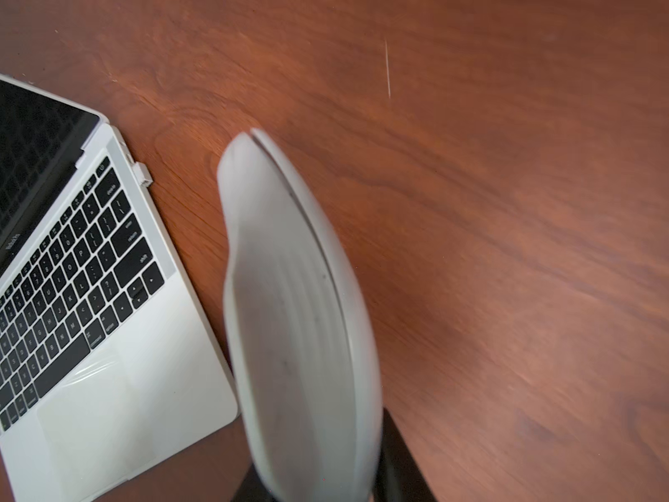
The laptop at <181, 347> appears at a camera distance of 7.4 in.
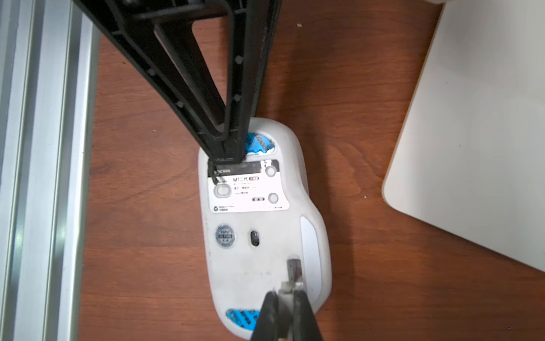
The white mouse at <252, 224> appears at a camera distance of 5.0 in.
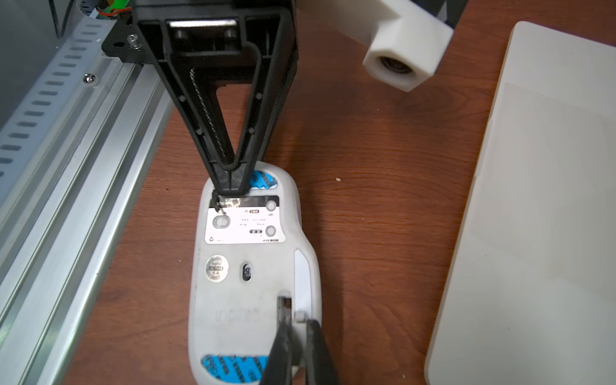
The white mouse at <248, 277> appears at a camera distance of 4.6 in.
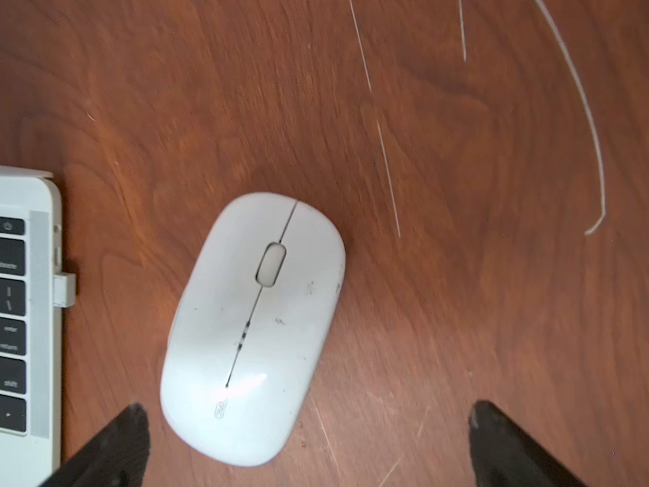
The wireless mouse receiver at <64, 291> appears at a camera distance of 6.5 in.
